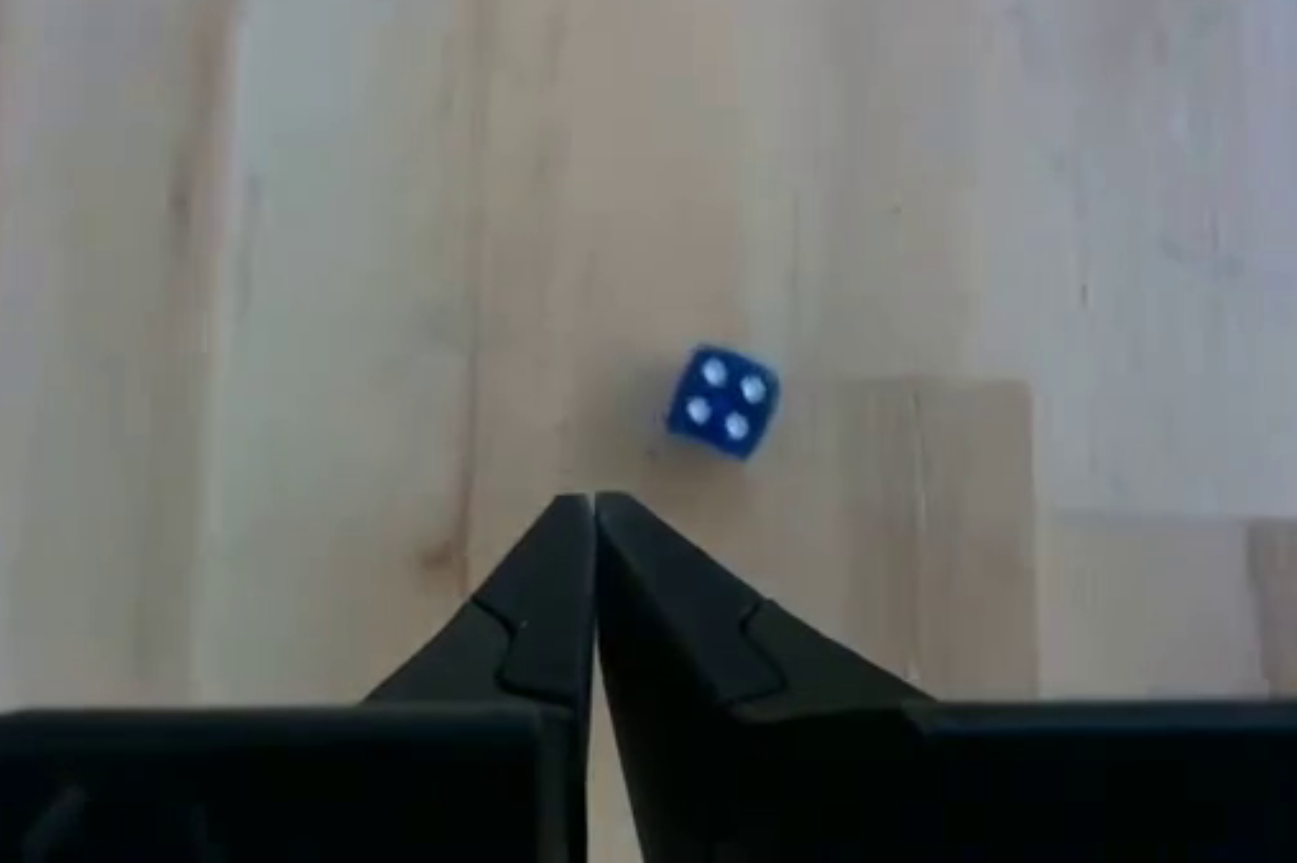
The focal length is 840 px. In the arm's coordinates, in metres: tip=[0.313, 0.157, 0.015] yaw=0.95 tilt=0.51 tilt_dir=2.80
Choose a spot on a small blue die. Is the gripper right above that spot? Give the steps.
Small blue die: at (726, 402)
Going straight down, the gripper lands at: (617, 536)
Gap right in the image ≈ 0.016 m
Gap up in the image ≈ 0.020 m
Image right, in the arm's axes = (cos(yaw), sin(yaw)) = (cos(0.95), sin(0.95)) = (0.582, 0.813)
Image up, in the arm's axes = (-sin(yaw), cos(yaw)) = (-0.813, 0.582)
Move = gap right × image right + gap up × image up = 0.016 × (0.582, 0.813) + 0.020 × (-0.813, 0.582) = (-0.007, 0.025) m
New position = tip + move = (0.313, 0.157) + (-0.007, 0.025) = (0.306, 0.182) m
Distance to move = √((-0.007)² + 0.025²) = 0.026 m
Lined up (within 0.02 m)? 0.026 ≥ 0.02, so no
